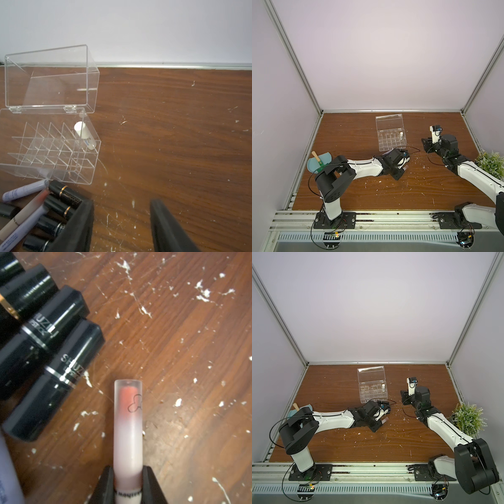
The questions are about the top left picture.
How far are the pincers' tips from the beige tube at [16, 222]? 0.244 metres
